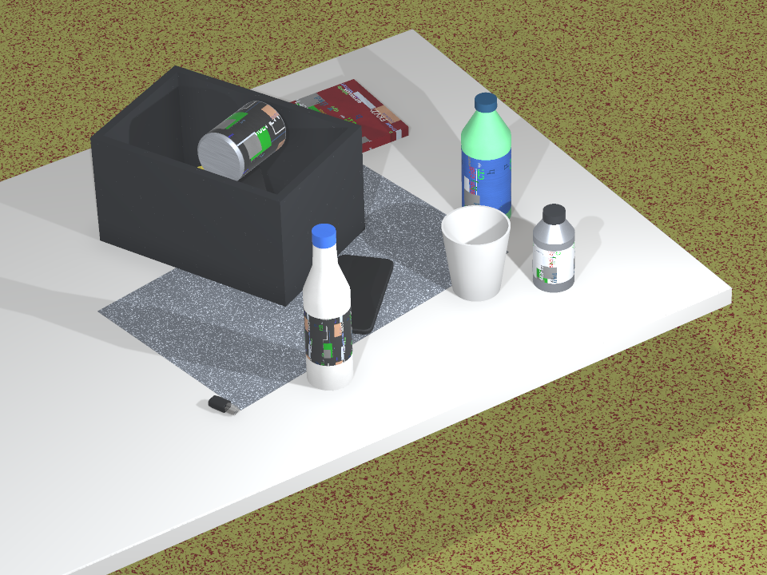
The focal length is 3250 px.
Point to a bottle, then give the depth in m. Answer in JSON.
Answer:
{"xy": [327, 315], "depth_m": 4.072}

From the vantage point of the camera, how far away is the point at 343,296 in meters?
4.067

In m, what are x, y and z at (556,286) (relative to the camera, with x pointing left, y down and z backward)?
(-0.228, -0.002, -4.291)

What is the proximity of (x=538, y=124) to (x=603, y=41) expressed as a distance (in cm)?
30.0

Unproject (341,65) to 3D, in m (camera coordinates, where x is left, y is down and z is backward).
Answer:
(0.061, -0.324, -4.744)

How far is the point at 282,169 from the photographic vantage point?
442.6 cm

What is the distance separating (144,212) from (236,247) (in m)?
0.148

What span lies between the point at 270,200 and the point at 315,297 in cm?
19.0

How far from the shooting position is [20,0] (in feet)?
20.412

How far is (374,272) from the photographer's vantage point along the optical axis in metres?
4.328

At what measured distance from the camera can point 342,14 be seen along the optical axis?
615.2 cm

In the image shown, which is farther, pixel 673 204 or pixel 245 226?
pixel 673 204

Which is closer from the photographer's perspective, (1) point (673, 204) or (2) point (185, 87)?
(2) point (185, 87)

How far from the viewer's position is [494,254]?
4.233 meters

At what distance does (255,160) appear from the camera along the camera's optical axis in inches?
169.01

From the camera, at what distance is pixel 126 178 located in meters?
4.317

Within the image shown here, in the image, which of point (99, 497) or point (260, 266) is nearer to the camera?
point (99, 497)

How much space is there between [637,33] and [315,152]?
181.7 cm
